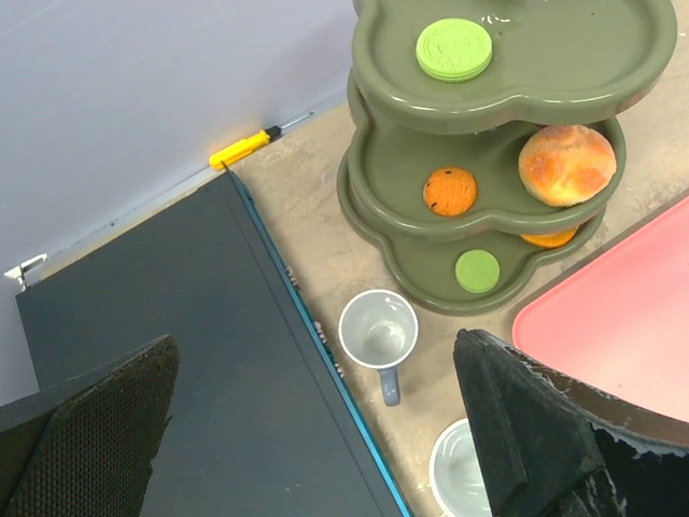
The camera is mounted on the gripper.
Q1. In a swap of the orange round at (450, 187) and the bun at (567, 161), is the bun's trip across the image toward the right or left?
A1. Left.

Q2. To put the bun on the opposite side of the green round at (453, 40) in the camera's view, should it be moved right or left?
A2. Left.

Q3. In a Cartesian frame with y pointing up over the image, would subtracting the y of the orange round at (450, 187) from the y of the green round at (453, 40) give a positive or negative number?
A3. Positive.

Q4. Pushing the orange round at (450, 187) leftward: does that bring it nearer the image centre?
A4. Yes.

